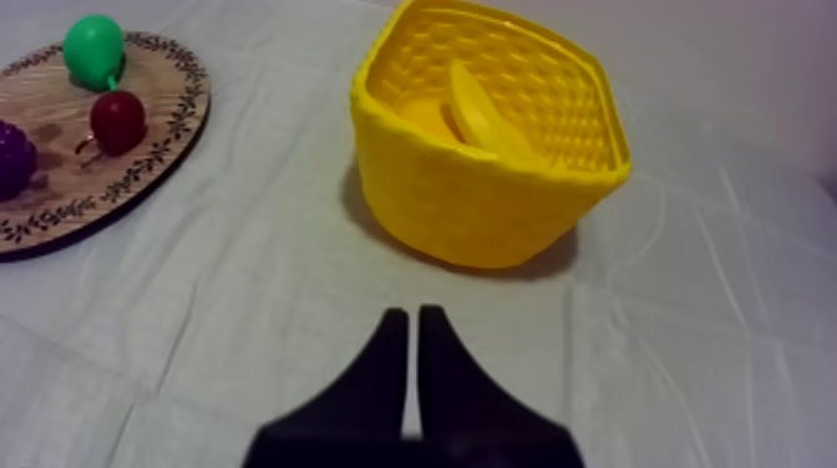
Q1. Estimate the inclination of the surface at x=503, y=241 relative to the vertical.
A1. Around 7°.

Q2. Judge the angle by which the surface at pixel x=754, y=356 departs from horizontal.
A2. Around 0°.

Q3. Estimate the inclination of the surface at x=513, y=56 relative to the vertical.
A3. Around 8°.

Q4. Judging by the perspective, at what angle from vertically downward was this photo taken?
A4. Around 42°.

